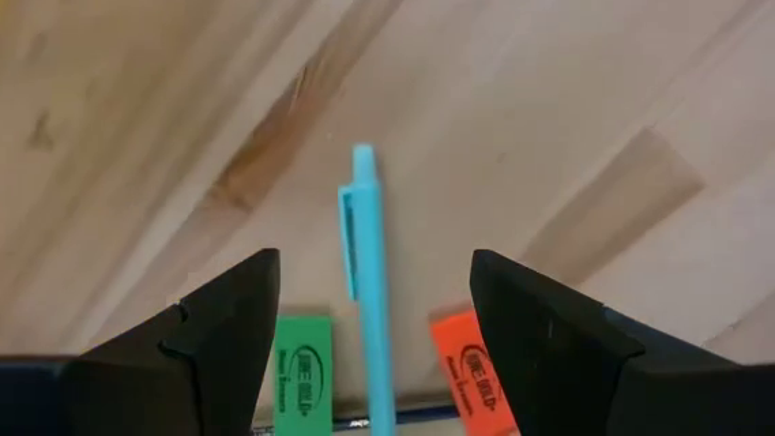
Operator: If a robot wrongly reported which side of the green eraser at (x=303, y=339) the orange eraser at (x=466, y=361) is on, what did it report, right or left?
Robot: left
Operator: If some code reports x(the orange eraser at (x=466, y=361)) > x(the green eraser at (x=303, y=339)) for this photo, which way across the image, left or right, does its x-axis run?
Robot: right
